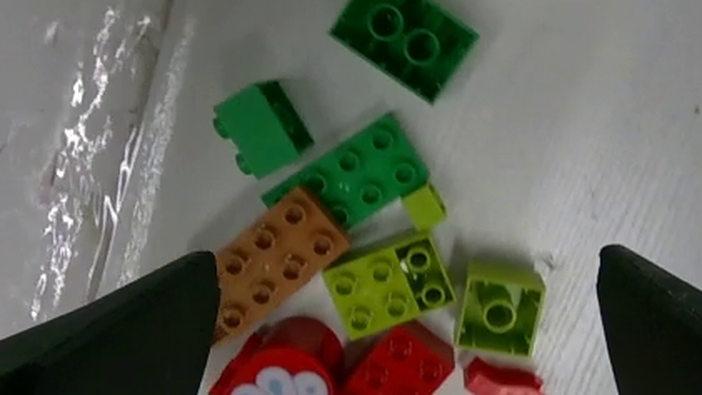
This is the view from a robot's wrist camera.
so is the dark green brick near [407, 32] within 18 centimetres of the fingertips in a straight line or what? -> yes
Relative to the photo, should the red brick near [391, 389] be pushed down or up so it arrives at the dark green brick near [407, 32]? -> up
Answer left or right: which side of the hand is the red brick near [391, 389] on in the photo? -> left
